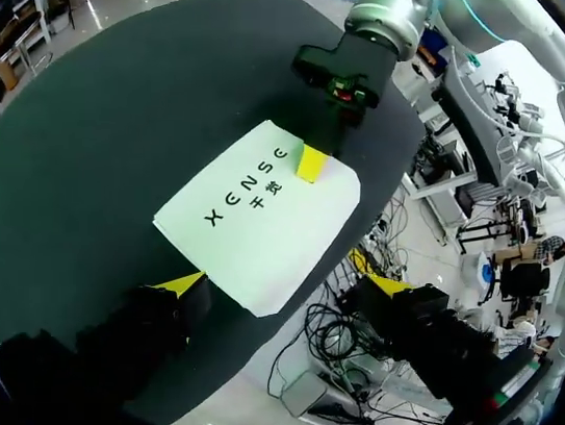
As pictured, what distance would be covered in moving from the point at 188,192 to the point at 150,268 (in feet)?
0.365

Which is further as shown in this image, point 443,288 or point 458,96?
point 443,288

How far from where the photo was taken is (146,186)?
24.5 centimetres

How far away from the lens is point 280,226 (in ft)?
0.677

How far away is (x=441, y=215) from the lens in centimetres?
148.8

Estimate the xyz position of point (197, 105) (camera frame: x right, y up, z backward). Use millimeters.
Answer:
(-131, 160, -287)

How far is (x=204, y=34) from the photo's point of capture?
0.314 m

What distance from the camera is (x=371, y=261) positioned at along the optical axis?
1228mm

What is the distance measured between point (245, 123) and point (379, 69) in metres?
0.207

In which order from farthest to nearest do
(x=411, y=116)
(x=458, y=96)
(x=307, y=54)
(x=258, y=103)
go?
(x=458, y=96) > (x=411, y=116) > (x=258, y=103) > (x=307, y=54)

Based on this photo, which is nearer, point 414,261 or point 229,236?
point 229,236

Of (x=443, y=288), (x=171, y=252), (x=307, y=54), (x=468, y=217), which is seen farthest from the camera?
(x=443, y=288)

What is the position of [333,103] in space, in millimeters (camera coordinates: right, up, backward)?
(48, 101, -183)

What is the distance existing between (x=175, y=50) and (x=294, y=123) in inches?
10.69

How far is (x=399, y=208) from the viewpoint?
1441mm

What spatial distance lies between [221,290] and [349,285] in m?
0.965

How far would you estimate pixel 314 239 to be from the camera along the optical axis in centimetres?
20.7

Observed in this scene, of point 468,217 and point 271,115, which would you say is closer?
point 271,115

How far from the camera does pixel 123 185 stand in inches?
9.19

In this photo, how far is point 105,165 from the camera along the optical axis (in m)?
0.226

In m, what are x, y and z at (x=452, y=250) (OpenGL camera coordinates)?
(1.653, -0.406, -1.664)

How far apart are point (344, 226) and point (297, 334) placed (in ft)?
2.668

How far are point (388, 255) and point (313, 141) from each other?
135.5 cm
